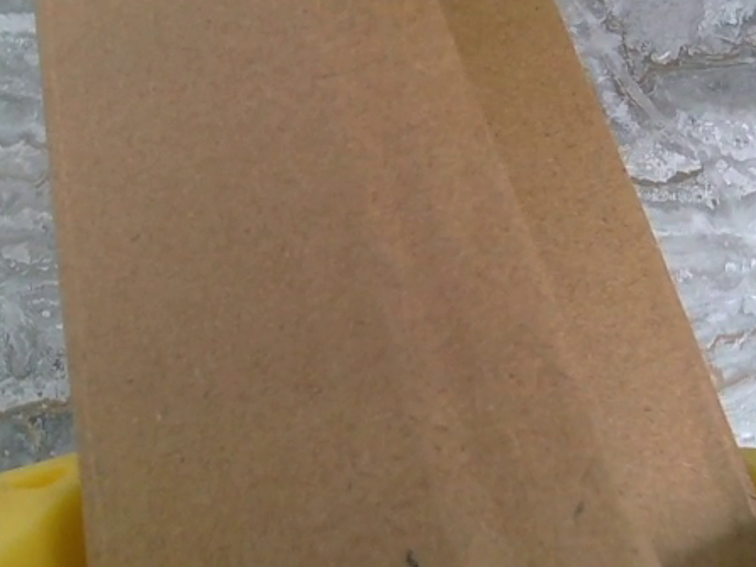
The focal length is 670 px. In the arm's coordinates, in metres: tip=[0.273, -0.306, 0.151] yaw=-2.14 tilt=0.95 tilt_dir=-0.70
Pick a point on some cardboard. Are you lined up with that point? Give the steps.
Cardboard: pixel (340, 442)
Spot straight below the gripper: (423, 486)
Error right in the image ≈ -0.013 m
Error up in the image ≈ 0.000 m
Image right, in the arm's axes = (cos(yaw), sin(yaw)) = (cos(-2.14), sin(-2.14)) = (-0.539, -0.842)
Image up, in the arm's axes = (-sin(yaw), cos(yaw)) = (0.842, -0.539)
Move = error right × image right + error up × image up = -0.013 × (-0.539, -0.842) + 0.000 × (0.842, -0.539) = (0.007, 0.011) m
New position = tip + move = (0.273, -0.306) + (0.007, 0.011) = (0.280, -0.295) m
Distance to move = √(0.007² + 0.011²) = 0.013 m
Lined up (within 0.02 m)? 0.013 < 0.02, so yes
